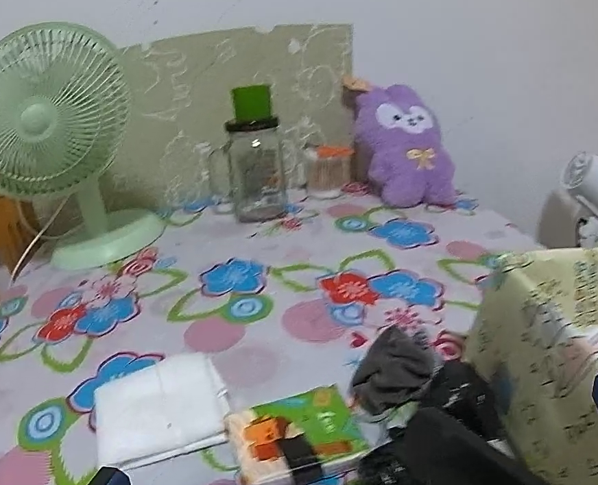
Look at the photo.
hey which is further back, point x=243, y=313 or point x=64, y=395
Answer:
point x=243, y=313
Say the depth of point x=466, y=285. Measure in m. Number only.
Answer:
0.400
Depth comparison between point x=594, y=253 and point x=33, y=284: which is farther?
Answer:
point x=33, y=284
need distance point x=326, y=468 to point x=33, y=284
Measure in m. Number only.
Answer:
0.473
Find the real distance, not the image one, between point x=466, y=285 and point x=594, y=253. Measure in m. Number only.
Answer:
0.161
